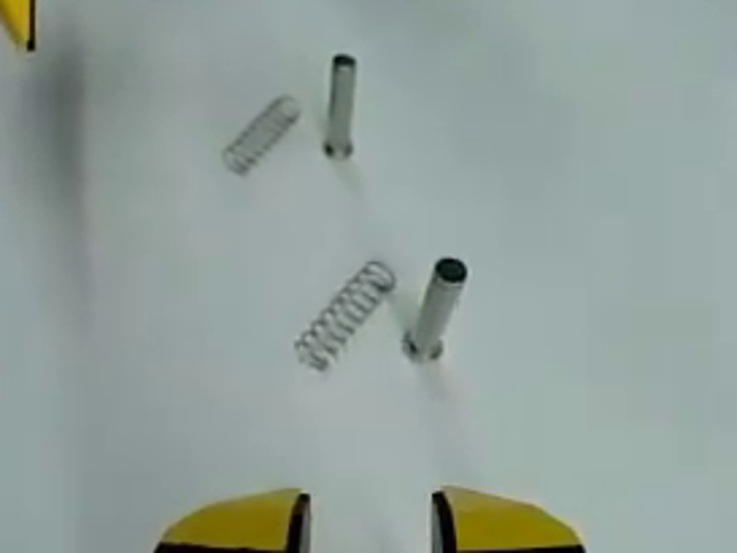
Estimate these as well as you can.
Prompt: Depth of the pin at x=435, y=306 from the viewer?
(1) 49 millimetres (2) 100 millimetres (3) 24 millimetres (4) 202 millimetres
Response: 4

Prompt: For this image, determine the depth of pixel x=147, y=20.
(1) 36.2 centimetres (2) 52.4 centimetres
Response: 1

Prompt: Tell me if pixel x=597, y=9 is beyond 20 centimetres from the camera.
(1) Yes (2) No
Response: 1

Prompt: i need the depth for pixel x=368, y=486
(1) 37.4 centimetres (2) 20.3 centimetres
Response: 2

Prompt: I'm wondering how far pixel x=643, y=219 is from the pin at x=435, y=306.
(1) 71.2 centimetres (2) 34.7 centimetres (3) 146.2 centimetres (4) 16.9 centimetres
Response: 4

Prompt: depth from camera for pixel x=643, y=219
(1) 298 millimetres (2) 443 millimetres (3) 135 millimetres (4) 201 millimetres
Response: 1

